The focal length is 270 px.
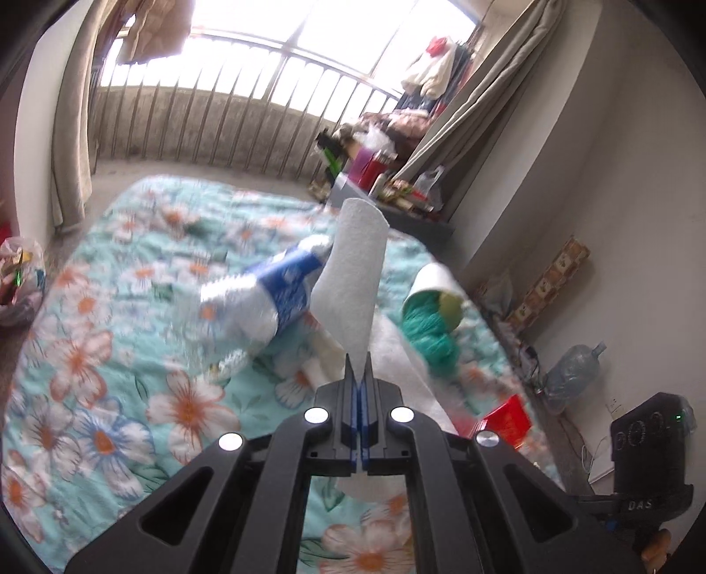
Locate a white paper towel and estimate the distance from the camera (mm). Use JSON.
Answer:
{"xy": [353, 270], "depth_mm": 133}

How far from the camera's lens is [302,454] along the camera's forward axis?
6.2 cm

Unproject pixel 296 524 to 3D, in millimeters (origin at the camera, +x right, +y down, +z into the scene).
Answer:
(-13, 51, 45)

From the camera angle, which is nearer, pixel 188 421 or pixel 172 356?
pixel 188 421

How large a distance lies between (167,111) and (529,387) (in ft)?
10.460

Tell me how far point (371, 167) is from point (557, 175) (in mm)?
1167

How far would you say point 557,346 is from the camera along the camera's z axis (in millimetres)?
1452

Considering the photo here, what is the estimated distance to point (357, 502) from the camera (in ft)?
0.486

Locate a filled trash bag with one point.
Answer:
(20, 278)

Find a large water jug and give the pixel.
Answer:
(574, 367)

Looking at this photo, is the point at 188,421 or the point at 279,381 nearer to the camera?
the point at 188,421

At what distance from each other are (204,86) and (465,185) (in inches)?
79.60

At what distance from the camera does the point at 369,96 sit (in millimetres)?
1891

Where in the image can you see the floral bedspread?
(110,353)

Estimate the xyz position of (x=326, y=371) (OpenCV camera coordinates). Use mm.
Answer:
(-22, 63, 228)

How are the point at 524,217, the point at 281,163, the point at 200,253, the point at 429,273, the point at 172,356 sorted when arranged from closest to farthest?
the point at 172,356 < the point at 200,253 < the point at 429,273 < the point at 524,217 < the point at 281,163

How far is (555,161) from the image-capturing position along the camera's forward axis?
108.7 cm

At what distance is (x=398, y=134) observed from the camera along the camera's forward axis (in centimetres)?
148.1

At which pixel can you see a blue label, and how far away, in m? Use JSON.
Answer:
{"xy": [288, 281], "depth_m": 0.207}

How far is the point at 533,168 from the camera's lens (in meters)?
1.084

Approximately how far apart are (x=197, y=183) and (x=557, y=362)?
6.827 ft

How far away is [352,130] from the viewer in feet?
4.962
